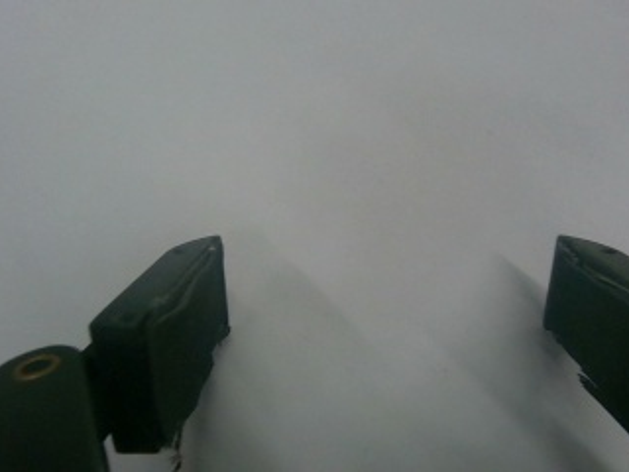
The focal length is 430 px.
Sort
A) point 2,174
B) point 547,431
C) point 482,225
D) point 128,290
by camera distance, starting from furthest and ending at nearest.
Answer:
point 2,174
point 482,225
point 547,431
point 128,290

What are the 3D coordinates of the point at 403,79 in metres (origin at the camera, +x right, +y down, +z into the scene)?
(0.031, -0.054, 0.144)

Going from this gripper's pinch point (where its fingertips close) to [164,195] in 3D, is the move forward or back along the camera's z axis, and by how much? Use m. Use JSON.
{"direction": "forward", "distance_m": 0.023}

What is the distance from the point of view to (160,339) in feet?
0.22

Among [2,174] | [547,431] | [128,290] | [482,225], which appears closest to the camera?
[128,290]

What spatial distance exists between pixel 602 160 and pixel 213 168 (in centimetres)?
12.0

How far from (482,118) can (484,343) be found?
7.2cm

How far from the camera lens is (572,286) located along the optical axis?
3.07 inches

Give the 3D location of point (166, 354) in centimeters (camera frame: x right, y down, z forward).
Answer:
(-2.3, 1.9, 6.8)

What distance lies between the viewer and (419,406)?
10.4 centimetres

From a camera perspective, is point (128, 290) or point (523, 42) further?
point (523, 42)

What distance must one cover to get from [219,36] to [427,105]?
0.268ft

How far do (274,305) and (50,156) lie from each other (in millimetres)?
91

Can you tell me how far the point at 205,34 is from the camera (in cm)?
16.2

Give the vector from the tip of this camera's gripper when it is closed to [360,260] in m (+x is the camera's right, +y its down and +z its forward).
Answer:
(-0.005, 0.000, 0.009)

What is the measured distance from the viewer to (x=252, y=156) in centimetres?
13.7

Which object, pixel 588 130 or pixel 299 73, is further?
pixel 299 73

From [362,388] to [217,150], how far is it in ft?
0.28

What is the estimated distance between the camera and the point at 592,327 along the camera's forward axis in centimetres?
7.3

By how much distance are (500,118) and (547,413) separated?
8.8 centimetres

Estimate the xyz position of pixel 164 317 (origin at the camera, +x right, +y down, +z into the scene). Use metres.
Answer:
(-0.023, 0.013, 0.068)

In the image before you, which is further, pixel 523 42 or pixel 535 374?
pixel 523 42

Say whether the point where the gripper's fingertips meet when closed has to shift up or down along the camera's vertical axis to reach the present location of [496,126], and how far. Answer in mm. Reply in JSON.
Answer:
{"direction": "up", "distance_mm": 41}

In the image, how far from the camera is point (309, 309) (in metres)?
0.12

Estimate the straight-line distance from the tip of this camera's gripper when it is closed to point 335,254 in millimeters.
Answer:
16

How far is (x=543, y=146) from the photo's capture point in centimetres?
12.7

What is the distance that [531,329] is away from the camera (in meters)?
0.11
